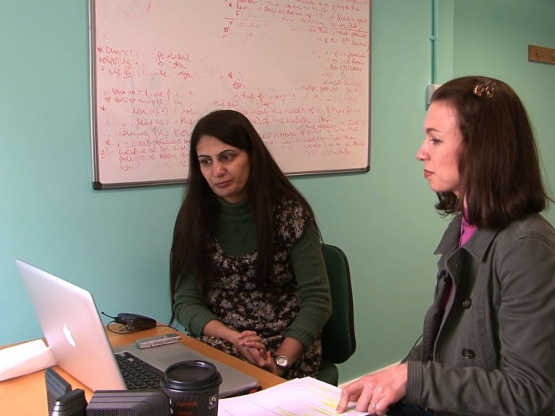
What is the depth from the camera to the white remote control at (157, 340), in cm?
157.0
